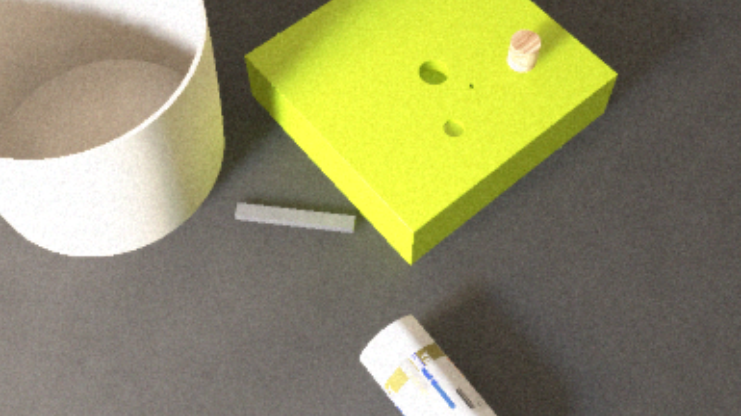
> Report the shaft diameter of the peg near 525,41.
approximately 2.1 cm
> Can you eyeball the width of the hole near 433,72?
approximately 2.2 cm
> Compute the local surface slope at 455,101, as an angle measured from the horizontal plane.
approximately 0 degrees
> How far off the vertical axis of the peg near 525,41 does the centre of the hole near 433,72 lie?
approximately 6.5 cm
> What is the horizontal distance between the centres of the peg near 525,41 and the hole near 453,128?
approximately 7.7 cm
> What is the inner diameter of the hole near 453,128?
approximately 1.5 cm
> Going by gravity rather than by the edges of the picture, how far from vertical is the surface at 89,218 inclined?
approximately 3 degrees
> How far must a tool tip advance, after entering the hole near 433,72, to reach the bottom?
approximately 1.3 cm
